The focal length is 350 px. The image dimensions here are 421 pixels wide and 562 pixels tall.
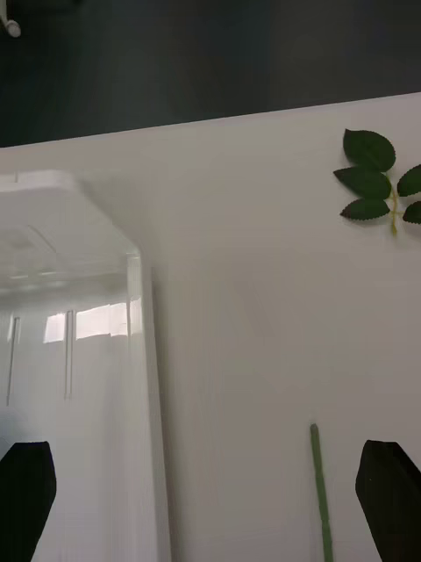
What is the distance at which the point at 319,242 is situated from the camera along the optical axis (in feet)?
1.105

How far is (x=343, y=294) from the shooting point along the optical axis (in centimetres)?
31.5

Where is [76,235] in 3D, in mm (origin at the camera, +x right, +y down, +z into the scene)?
(-103, -35, 267)

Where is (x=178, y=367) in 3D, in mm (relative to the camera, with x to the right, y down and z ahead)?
(-26, 74, 293)

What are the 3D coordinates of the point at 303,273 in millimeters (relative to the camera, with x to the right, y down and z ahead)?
(89, -7, 324)

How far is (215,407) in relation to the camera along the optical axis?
0.279 meters

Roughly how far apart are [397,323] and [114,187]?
1.021ft

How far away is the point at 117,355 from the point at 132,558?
0.472ft

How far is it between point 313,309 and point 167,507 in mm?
194

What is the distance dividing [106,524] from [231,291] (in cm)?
20.4

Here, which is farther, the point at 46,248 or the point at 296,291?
the point at 296,291

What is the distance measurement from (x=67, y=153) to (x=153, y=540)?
0.383 metres

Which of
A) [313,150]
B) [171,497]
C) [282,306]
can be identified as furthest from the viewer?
[313,150]

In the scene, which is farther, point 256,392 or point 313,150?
point 313,150

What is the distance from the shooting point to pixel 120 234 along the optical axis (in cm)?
27.3

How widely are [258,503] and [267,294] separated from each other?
16.6cm

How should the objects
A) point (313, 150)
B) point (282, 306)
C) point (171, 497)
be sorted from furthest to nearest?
1. point (313, 150)
2. point (282, 306)
3. point (171, 497)

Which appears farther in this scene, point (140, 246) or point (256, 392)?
point (140, 246)

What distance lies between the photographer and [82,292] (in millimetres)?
316

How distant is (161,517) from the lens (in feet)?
0.731

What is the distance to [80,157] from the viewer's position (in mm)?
392

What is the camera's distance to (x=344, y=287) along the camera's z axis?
317 millimetres

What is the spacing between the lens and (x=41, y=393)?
28.2 centimetres
